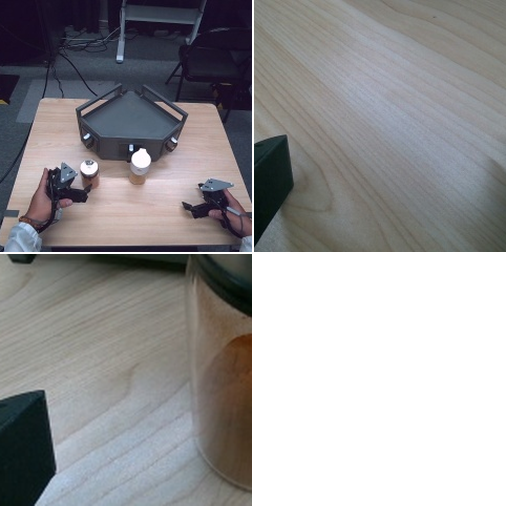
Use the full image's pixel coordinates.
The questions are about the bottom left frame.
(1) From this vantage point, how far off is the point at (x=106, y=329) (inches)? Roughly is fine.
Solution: 8 in
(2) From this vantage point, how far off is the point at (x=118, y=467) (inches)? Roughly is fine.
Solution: 6 in
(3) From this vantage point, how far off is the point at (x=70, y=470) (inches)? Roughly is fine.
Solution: 6 in
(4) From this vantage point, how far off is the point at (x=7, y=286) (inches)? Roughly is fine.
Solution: 9 in
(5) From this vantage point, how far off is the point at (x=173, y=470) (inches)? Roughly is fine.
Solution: 6 in
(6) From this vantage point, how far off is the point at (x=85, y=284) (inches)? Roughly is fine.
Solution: 8 in
